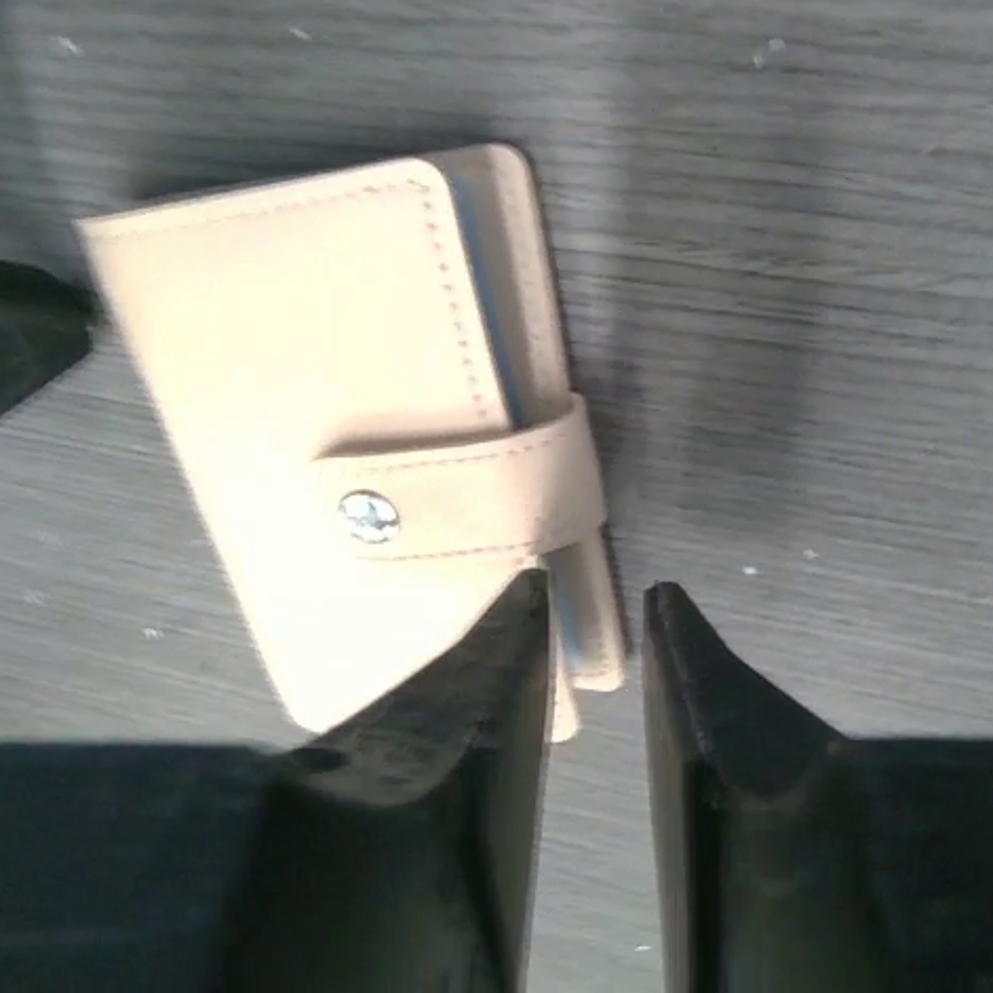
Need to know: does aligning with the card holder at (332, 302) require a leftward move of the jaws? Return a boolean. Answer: True
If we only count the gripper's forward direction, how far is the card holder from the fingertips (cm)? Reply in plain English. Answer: Close to 2.8 cm.
